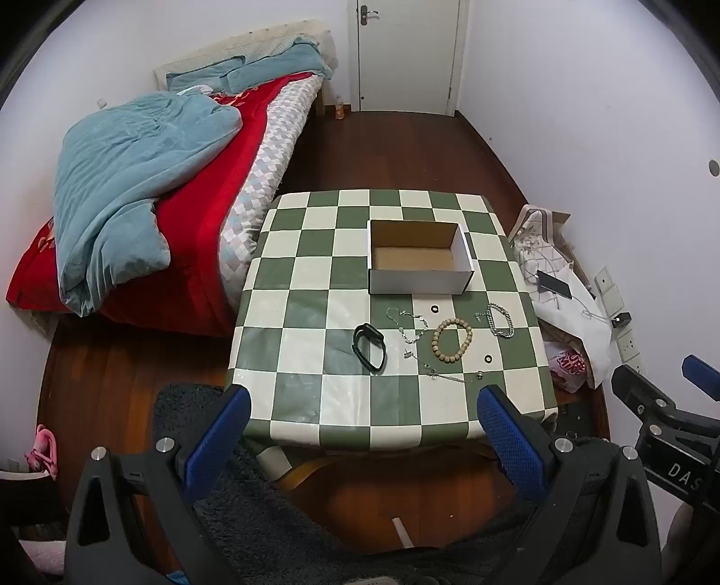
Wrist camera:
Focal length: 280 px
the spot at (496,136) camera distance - 145.1cm.
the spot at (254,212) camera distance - 65.0cm.
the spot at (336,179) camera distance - 143.0cm.
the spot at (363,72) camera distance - 169.3cm.
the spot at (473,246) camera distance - 56.6cm.
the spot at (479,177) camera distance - 148.3cm.
